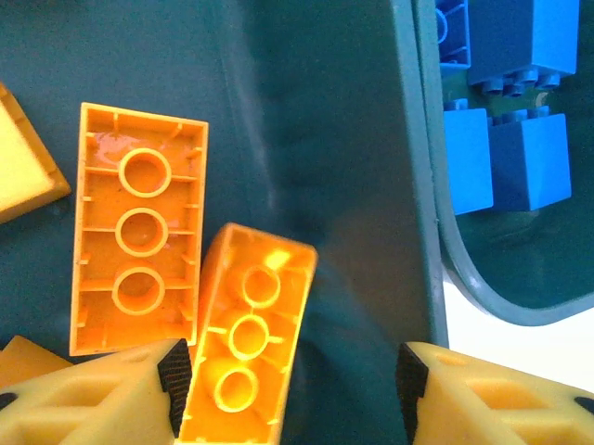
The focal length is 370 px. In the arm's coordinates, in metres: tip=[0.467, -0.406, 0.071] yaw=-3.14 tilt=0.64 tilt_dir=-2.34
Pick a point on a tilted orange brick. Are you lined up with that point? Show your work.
Tilted orange brick: pixel (246, 338)
Spot straight below the gripper: (266, 338)
Error right in the picture ≈ -0.005 m
Error up in the picture ≈ -0.001 m
Picture right, in the arm's axes = (cos(yaw), sin(yaw)) = (cos(-3.14), sin(-3.14)) = (-1.000, -0.002)
Picture up, in the arm's axes = (-sin(yaw), cos(yaw)) = (0.002, -1.000)
Move = error right × picture right + error up × picture up = -0.005 × (-1.000, -0.002) + (-0.001) × (0.002, -1.000) = (0.005, 0.001) m
New position = tip + move = (0.467, -0.406) + (0.005, 0.001) = (0.472, -0.405) m
Distance to move = √(0.005² + 0.001²) = 0.005 m
Lined up (within 0.02 m)? 0.005 < 0.02, so yes
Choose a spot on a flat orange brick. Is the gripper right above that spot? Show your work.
Flat orange brick: pixel (139, 232)
Spot straight below the gripper: (266, 338)
Error right in the picture ≈ -0.035 m
Error up in the picture ≈ 0.032 m
Picture right, in the arm's axes = (cos(yaw), sin(yaw)) = (cos(-3.14), sin(-3.14)) = (-1.000, -0.002)
Picture up, in the arm's axes = (-sin(yaw), cos(yaw)) = (0.002, -1.000)
Move = error right × picture right + error up × picture up = -0.035 × (-1.000, -0.002) + 0.032 × (0.002, -1.000) = (0.035, -0.032) m
New position = tip + move = (0.467, -0.406) + (0.035, -0.032) = (0.502, -0.438) m
Distance to move = √(0.035² + (-0.032)²) = 0.047 m
Lined up (within 0.02 m)? 0.047 ≥ 0.02, so no
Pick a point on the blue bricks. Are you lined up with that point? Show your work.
Blue bricks: pixel (529, 158)
Spot straight below the gripper: (266, 338)
Error right in the picture ≈ 0.114 m
Error up in the picture ≈ 0.062 m
Picture right, in the arm's axes = (cos(yaw), sin(yaw)) = (cos(-3.14), sin(-3.14)) = (-1.000, -0.002)
Picture up, in the arm's axes = (-sin(yaw), cos(yaw)) = (0.002, -1.000)
Move = error right × picture right + error up × picture up = 0.114 × (-1.000, -0.002) + 0.062 × (0.002, -1.000) = (-0.114, -0.062) m
New position = tip + move = (0.467, -0.406) + (-0.114, -0.062) = (0.353, -0.468) m
Distance to move = √((-0.114)² + (-0.062)²) = 0.130 m
Lined up (within 0.02 m)? 0.130 ≥ 0.02, so no
